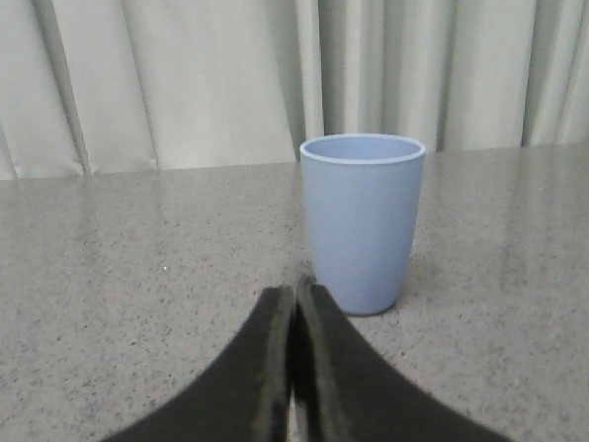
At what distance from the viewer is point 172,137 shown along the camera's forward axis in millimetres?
665

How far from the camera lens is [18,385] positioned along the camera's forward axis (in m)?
0.269

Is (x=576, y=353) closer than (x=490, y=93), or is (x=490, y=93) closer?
(x=576, y=353)

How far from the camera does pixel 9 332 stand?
12.42 inches

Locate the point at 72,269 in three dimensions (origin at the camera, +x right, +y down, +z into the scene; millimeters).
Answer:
(-181, 39, 398)

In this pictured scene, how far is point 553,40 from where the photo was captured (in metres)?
0.683

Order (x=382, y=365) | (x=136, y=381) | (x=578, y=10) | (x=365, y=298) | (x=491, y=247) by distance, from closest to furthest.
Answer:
(x=382, y=365) < (x=136, y=381) < (x=365, y=298) < (x=491, y=247) < (x=578, y=10)

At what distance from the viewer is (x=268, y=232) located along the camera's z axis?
1.504 ft

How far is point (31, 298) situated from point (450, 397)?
0.960 feet

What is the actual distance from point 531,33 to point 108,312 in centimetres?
65.4

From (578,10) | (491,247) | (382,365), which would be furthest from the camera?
(578,10)

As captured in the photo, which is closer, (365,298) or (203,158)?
(365,298)

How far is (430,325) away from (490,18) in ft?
1.800

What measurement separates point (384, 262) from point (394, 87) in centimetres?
46.7

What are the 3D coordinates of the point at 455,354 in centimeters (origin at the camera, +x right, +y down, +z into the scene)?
(9.2, 7.7, 28.4)

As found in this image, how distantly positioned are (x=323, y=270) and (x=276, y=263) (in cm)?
8.5

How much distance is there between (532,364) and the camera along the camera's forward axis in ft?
0.896

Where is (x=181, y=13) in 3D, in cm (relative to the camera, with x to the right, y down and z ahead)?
(-14.4, -26.3, 61.0)

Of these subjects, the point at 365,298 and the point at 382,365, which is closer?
the point at 382,365

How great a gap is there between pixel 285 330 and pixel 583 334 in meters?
0.269

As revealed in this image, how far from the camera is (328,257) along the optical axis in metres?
0.312

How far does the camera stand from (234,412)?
0.067 metres

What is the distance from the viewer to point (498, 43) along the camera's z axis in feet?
2.264
